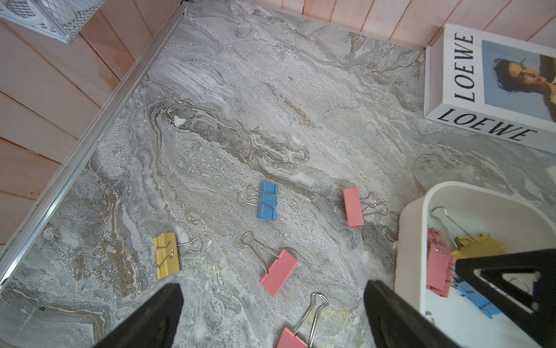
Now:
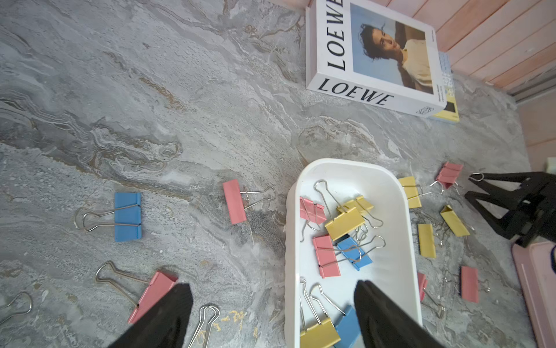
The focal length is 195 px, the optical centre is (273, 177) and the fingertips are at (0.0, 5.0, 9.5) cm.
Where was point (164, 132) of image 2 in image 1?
[296, 142]
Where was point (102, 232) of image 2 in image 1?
[248, 208]
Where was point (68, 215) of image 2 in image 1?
[229, 191]
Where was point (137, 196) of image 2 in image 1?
[275, 187]
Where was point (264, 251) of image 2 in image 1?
[372, 261]
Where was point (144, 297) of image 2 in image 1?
[273, 267]
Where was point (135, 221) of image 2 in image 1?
[272, 205]
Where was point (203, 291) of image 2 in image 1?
[315, 279]
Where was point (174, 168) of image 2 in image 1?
[302, 171]
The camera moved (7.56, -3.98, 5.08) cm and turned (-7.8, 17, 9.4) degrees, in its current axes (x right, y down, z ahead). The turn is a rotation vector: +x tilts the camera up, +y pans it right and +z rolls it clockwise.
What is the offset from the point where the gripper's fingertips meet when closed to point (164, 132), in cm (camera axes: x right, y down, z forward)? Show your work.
Match in image 1: (296, 142)
Lens distortion: small
Without the rotation = (296, 142) rotated by (7.8, -17, -9.4) degrees = (229, 114)
Shift in x = 229 - 164 = 65 px
Pixels from centre = 229 - 273 = -44 px
Depth = (focal length * move right - pixels from centre * move ahead) / shift = (195 * 7.56 - (-44) * 5.08) / 65 = (1474.2 - (-223.52)) / 65 = 1697.72 / 65 = 26.1 cm
Right of the camera: about -14.6 cm
Down from the camera: about -5.6 cm
Offset = (right, down, depth) - fingertips = (-14.6, -5.6, 26.1) - (0.0, 5.0, 9.5) = (-14.6, -10.6, 16.6) cm
If I closed now, would that point be between the fingertips? no
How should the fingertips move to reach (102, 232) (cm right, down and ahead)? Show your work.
Match in image 1: (248, 208)
Lens distortion: small
Without the rotation = (248, 208) rotated by (7.8, -17, -9.4) degrees = (190, 191)
Shift in x = 190 - 102 = 88 px
Pixels from centre = 190 - 273 = -83 px
Depth = (focal length * move right - pixels from centre * move ahead) / shift = (195 * 7.56 - (-83) * 5.08) / 88 = (1474.2 - (-421.64)) / 88 = 1895.84 / 88 = 21.5 cm
Right of the camera: about -18.9 cm
Down from the camera: about 5.6 cm
Offset = (right, down, depth) - fingertips = (-18.9, 5.6, 21.5) - (0.0, 5.0, 9.5) = (-18.9, 0.6, 12.0) cm
If I closed now, would that point be between the fingertips? no
